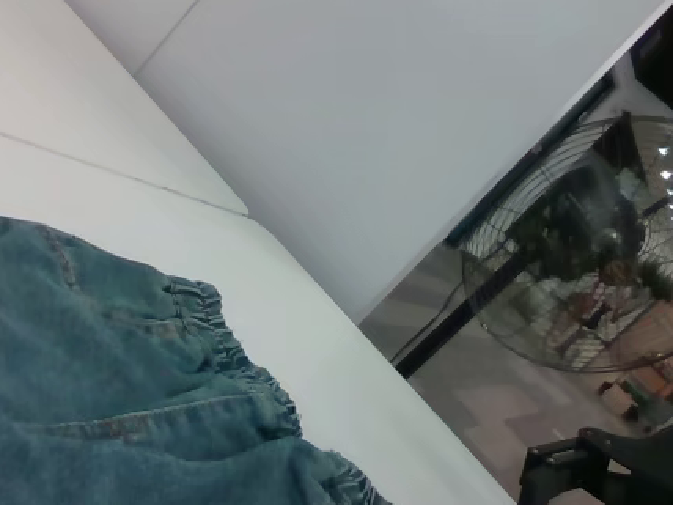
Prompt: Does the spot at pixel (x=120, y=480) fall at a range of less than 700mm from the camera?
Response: Yes.

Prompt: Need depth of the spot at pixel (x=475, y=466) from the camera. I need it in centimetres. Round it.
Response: Its depth is about 82cm.

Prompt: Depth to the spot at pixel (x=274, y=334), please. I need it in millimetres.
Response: Its depth is about 703mm.

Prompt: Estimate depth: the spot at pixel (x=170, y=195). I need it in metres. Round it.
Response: I'd estimate 0.79m.

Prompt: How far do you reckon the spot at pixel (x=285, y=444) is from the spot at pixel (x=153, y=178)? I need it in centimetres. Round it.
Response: That's roughly 37cm.

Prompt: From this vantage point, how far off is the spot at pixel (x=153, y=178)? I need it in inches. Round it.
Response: The camera is 31in from the spot at pixel (x=153, y=178).

